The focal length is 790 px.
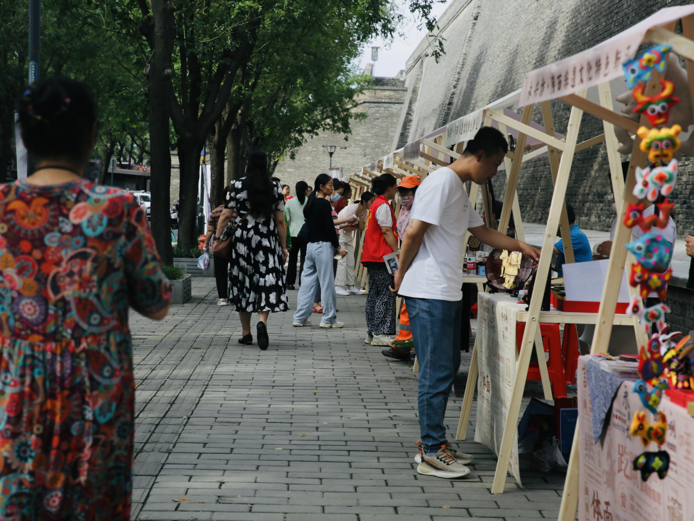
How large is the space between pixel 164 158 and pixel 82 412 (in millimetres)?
10784

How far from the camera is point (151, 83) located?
12.1m

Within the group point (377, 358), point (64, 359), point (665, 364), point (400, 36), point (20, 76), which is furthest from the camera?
point (20, 76)

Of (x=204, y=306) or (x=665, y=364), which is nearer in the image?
(x=665, y=364)

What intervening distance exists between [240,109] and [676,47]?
2246cm

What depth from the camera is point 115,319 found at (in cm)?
230

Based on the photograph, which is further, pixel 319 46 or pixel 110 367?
pixel 319 46

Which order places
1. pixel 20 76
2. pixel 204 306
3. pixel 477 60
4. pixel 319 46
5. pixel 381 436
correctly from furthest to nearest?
pixel 477 60
pixel 20 76
pixel 319 46
pixel 204 306
pixel 381 436

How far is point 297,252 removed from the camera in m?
14.8

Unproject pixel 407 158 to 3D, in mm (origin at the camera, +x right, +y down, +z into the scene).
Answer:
(666, -1131, 8689)

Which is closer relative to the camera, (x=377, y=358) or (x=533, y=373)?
(x=533, y=373)

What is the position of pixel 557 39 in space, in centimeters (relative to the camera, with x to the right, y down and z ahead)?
(768, -806, 2867)

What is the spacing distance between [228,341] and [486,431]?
15.0 ft

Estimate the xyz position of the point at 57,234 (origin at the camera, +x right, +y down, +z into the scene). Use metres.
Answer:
(-0.82, -0.07, 2.21)

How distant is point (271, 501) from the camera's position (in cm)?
410

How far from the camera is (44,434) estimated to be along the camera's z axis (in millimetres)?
2189

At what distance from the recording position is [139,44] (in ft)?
48.0

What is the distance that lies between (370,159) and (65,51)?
42.1m

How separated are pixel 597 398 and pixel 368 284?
25.2 ft

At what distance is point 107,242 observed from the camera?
88.6 inches

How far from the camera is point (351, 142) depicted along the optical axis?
7064 centimetres

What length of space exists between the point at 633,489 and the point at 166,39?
10694mm

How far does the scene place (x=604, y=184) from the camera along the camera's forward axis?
826 inches
